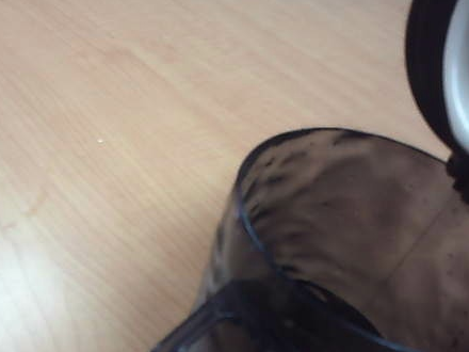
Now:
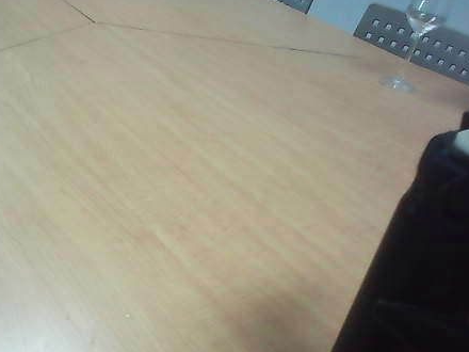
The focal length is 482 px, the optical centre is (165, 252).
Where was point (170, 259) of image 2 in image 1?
[155, 80]
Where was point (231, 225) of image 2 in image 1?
[233, 50]
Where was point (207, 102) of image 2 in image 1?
out of view
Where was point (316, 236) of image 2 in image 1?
[341, 66]
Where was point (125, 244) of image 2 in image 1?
[92, 61]
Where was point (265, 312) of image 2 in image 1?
hidden
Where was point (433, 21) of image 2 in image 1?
out of view
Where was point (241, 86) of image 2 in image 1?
out of view
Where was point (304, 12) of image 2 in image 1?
out of view
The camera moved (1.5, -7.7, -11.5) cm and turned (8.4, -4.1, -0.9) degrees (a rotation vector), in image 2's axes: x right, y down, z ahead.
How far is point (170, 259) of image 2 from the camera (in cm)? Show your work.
Match in image 1: (155, 80)
Lens distortion: small
Without the rotation = (155, 80) rotated by (-8.4, 4.1, 0.9) degrees = (191, 156)
Shift in y = 156 - 259 = -103 px
Pixels from centre = 156 - 252 = -96 px
Depth = (focal length * move down - pixels from centre * move ahead) / shift = (482 * (-7.7) - (-96) * (-11.5)) / (-103) = (-3711.4 - 1104) / (-103) = -4815.4 / (-103) = 46.8 cm
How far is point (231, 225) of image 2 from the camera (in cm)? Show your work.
Match in image 1: (233, 50)
Lens distortion: small
Without the rotation = (233, 50) rotated by (-8.4, 4.1, 0.9) degrees = (267, 128)
Shift in y = 128 - 225 = -97 px
Pixels from centre = 128 - 252 = -124 px
Depth = (focal length * move down - pixels from centre * move ahead) / shift = (482 * (-7.7) - (-124) * (-11.5)) / (-97) = (-3711.4 - 1426) / (-97) = -5137.4 / (-97) = 53.0 cm
